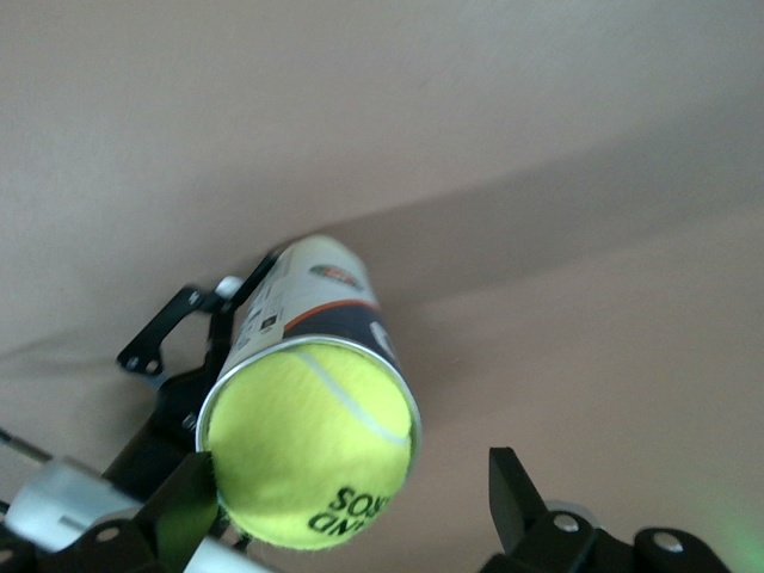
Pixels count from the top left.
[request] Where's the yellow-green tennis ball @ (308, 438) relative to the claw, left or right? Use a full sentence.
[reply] The yellow-green tennis ball @ (308, 438) is positioned to the gripper's left.
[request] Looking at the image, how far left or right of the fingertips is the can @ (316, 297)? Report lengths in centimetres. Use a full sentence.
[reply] For the fingers to line up with the can @ (316, 297), the hand should shift 1.8 centimetres to the left.
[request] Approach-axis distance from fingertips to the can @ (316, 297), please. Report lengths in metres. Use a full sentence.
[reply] Along the gripper's pointing direction, the can @ (316, 297) lies ahead of the fingertips by 0.038 metres.
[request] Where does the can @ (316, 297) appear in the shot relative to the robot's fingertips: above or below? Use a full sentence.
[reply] The can @ (316, 297) appears above the robot's fingertips in the shot.
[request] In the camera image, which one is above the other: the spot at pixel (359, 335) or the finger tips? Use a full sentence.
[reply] The spot at pixel (359, 335) appears above the finger tips in the camera image.
